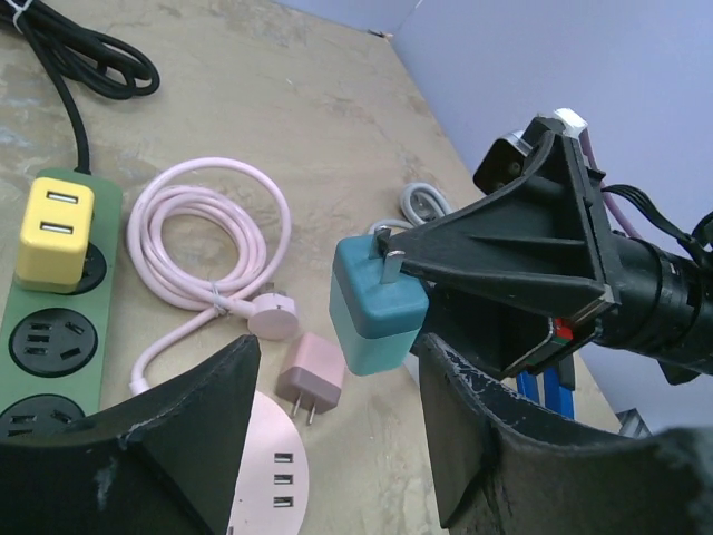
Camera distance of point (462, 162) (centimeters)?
about 72.4 centimeters
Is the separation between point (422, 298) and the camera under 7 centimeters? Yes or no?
no
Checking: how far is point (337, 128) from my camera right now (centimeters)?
about 51.4 centimeters
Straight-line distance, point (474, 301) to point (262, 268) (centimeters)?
about 16.9 centimeters
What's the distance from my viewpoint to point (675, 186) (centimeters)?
about 53.9 centimeters
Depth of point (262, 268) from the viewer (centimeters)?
about 32.6 centimeters
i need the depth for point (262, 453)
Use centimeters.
about 25.3 centimeters
